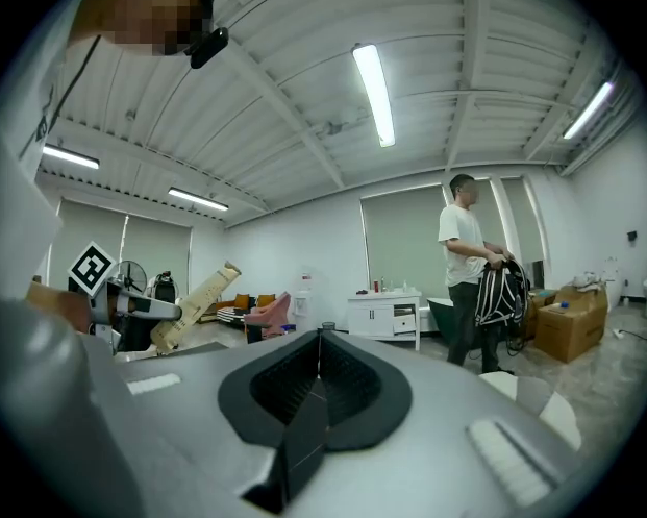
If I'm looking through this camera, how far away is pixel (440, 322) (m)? It's 1.66 metres away.
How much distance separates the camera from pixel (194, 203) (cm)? Its depth is about 292 centimetres.
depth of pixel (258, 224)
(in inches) Roughly 147 inches from the viewpoint.
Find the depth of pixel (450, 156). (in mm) Somewhere near 1722 millimetres.
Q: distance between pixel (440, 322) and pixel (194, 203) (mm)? Looks like 5087 millimetres.
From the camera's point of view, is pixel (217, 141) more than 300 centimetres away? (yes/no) no
